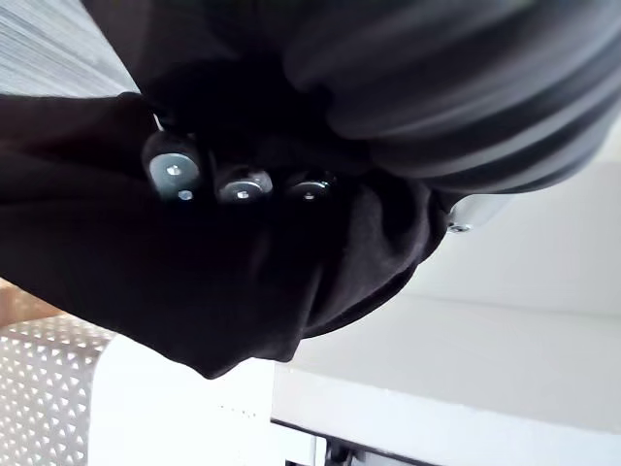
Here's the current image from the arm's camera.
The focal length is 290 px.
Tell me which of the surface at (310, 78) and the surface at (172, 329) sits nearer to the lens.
The surface at (310, 78), by the look of it.

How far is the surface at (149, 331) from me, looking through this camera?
Around 8.2 cm.

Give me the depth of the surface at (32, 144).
Roughly 8.8 cm from the viewpoint.

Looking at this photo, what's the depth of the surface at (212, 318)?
Depth: 8.0 cm.

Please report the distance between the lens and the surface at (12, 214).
Its depth is about 8.5 cm.

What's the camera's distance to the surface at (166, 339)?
The camera is 8.2 cm from the surface at (166, 339).

